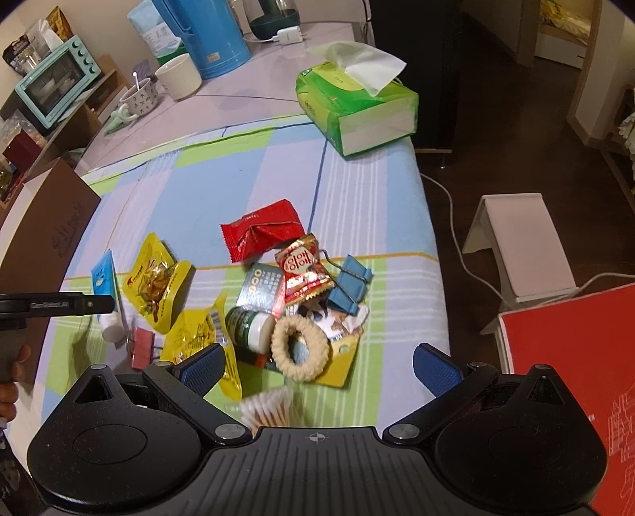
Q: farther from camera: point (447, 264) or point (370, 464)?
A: Point (447, 264)
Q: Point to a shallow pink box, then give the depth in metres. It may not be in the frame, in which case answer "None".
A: None
